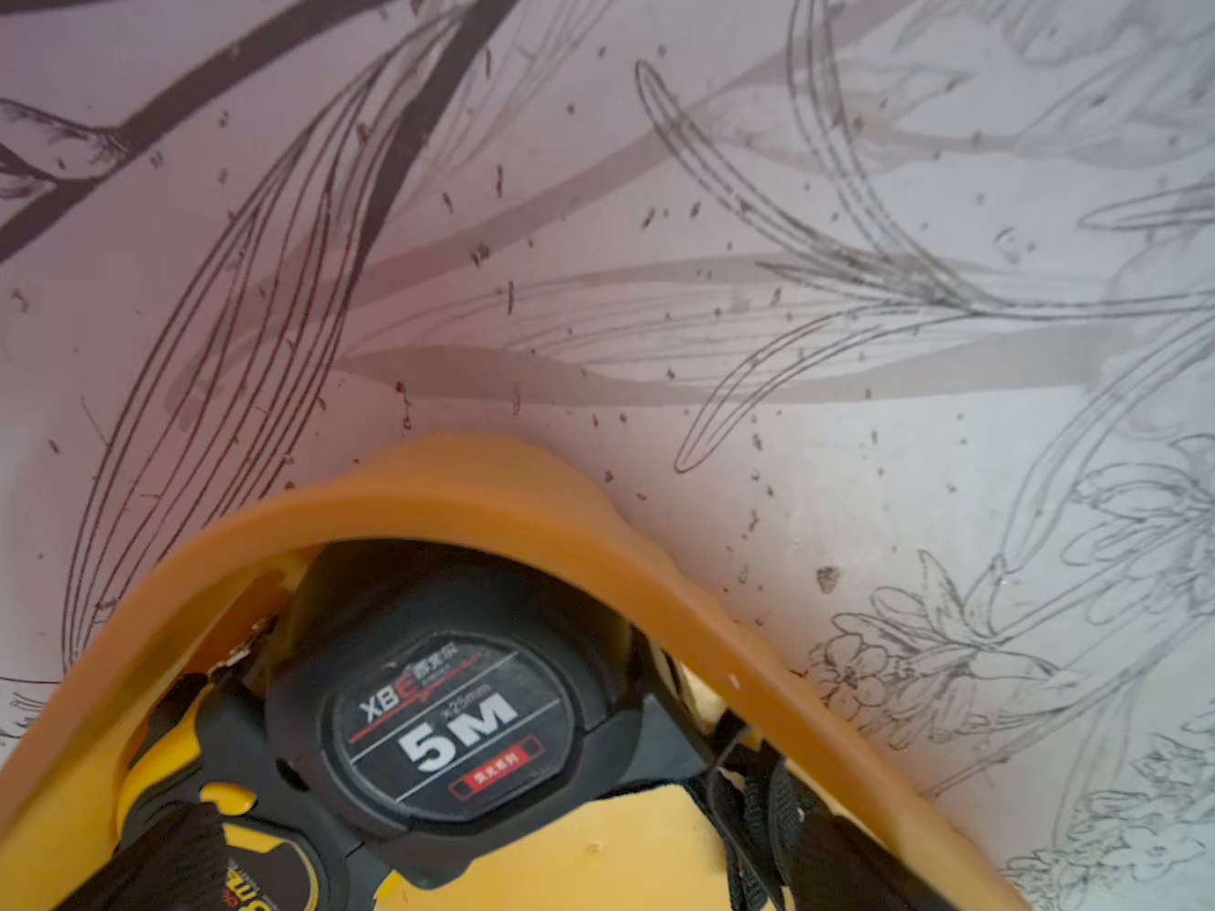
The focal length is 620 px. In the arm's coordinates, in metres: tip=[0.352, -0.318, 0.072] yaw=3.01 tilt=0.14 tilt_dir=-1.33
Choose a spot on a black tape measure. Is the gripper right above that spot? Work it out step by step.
Black tape measure: pixel (441, 707)
Going straight down, the gripper lands at: (523, 774)
Offset right in the image ≈ -0.014 m
Offset up in the image ≈ 0.013 m
Image right, in the arm's axes = (cos(yaw), sin(yaw)) = (cos(3.01), sin(3.01)) = (-0.991, 0.131)
Image up, in the arm's axes = (-sin(yaw), cos(yaw)) = (-0.131, -0.991)
Move = offset right × image right + offset up × image up = -0.014 × (-0.991, 0.131) + 0.013 × (-0.131, -0.991) = (0.012, -0.015) m
Target = tip + move = (0.352, -0.318) + (0.012, -0.015) = (0.364, -0.333) m
Length of the move = √(0.012² + (-0.015)²) = 0.019 m
Lined up (within 0.02 m)? 0.019 < 0.02, so yes
